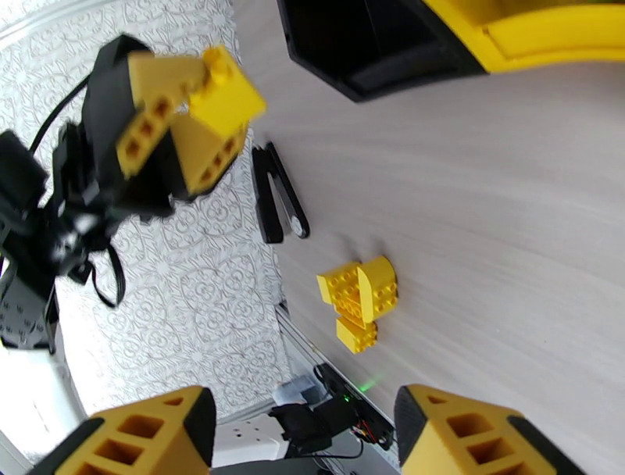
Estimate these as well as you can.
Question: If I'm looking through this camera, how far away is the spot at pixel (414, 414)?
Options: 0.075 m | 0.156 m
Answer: 0.075 m

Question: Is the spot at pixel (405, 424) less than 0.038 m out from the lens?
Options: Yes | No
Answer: No

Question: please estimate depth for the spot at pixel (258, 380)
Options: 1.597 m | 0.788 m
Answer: 0.788 m

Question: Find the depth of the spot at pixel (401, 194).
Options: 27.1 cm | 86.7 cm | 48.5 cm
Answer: 27.1 cm

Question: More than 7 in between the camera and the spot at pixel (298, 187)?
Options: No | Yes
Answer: Yes

